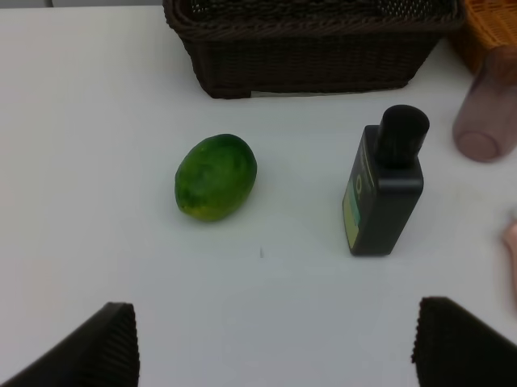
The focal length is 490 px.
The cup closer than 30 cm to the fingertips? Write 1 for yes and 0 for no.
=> 0
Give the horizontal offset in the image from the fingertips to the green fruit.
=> Should be 4.0 cm left.
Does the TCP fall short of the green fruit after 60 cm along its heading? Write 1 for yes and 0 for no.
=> 0
